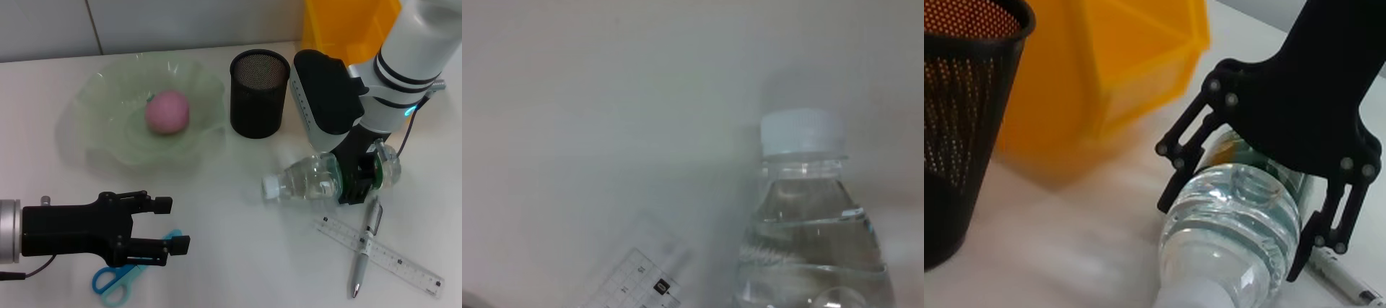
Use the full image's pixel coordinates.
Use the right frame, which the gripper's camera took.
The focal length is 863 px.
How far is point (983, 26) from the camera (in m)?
0.363
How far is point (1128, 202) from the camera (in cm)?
44.7
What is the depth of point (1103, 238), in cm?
41.1
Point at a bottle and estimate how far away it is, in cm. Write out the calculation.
Position in the image: (1233, 230)
Edge pixels: (1163, 229), (1273, 294)
Size in pixels = √((1273 − 1163)² + (294 − 229)²) = 128 px
Real size ≈ 5.5 cm
Depth = focal length × real size ÷ size in pixels = 863 × 5.5 ÷ 128 = 37.1 cm
